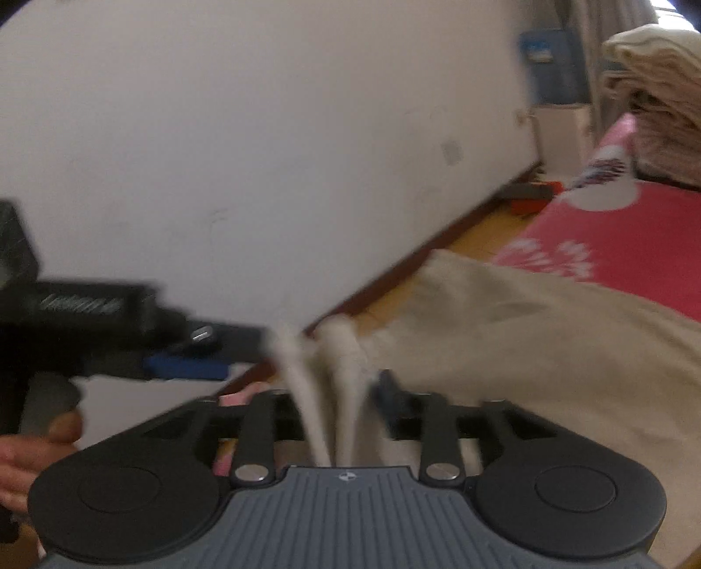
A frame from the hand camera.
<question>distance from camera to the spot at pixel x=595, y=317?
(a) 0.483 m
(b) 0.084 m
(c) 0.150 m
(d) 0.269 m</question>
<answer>c</answer>
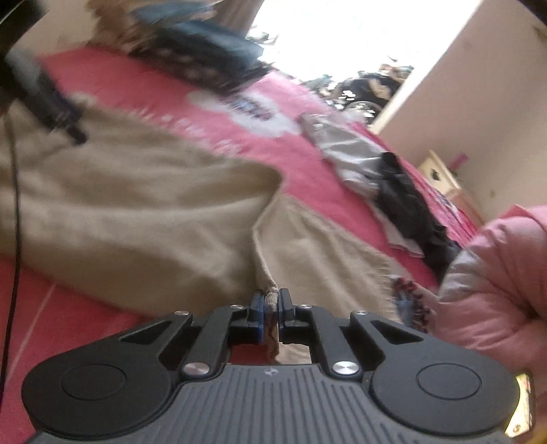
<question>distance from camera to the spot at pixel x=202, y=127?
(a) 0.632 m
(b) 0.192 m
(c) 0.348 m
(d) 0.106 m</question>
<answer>c</answer>
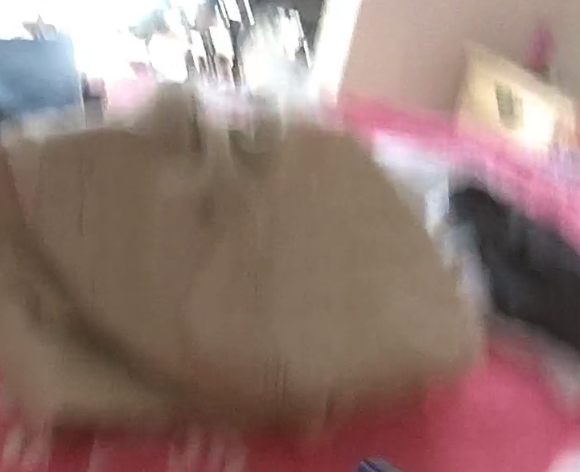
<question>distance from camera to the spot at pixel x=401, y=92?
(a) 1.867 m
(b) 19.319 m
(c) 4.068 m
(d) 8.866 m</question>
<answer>a</answer>
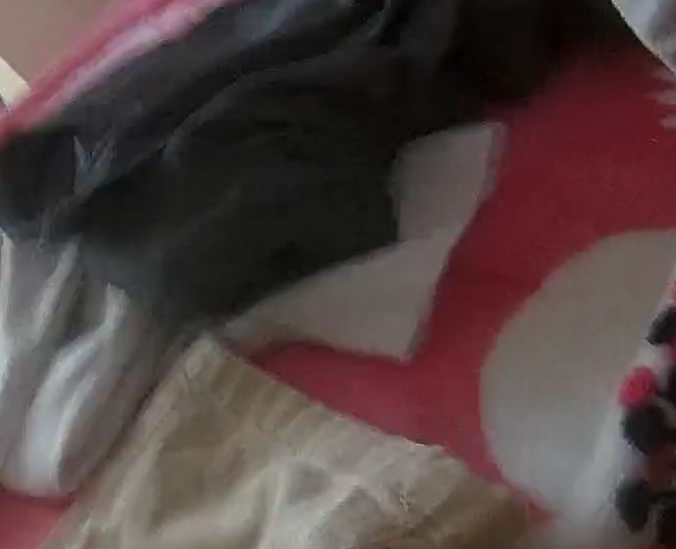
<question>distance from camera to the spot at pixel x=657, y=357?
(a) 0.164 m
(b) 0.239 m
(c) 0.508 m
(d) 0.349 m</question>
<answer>a</answer>
